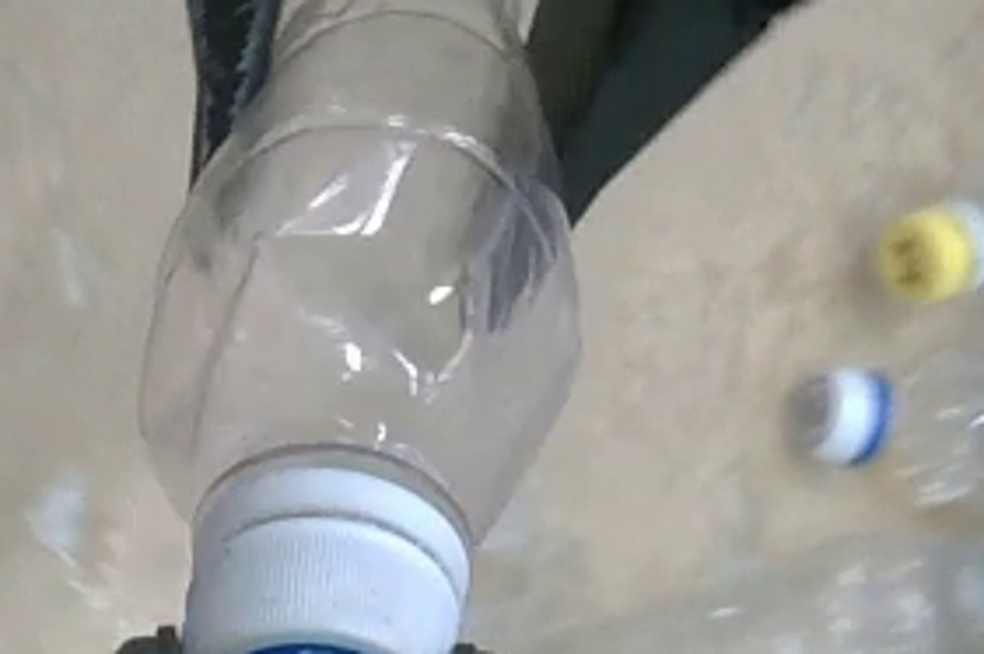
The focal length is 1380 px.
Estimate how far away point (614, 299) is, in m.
0.441
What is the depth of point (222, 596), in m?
0.140
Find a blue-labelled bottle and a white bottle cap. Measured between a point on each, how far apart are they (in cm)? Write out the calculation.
Blue-labelled bottle: at (362, 337), depth ~ 15.8 cm
White bottle cap: at (330, 568), depth ~ 13.8 cm
Offset in the image plane ~ 2.6 cm
Depth offset = 15.8 - 13.8 = 2.0 cm
Total distance = sqrt(offset in the image plane**2 + depth offset**2) = sqrt(2.6**2 + 2.0**2) = 3.3 cm
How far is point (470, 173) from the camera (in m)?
0.169
